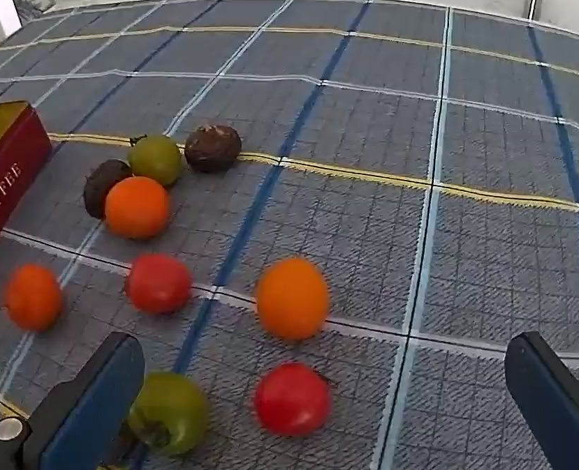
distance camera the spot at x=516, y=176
26.1 centimeters
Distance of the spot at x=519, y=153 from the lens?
27.7 centimeters
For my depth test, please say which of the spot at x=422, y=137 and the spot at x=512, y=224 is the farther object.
the spot at x=422, y=137
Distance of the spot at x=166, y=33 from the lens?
47.3 centimeters
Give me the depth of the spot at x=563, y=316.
19.3 centimeters
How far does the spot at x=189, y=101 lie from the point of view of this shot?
35.7 centimeters
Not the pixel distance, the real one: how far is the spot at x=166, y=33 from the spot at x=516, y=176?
42.9 centimeters
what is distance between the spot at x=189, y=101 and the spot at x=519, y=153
27.4 centimeters
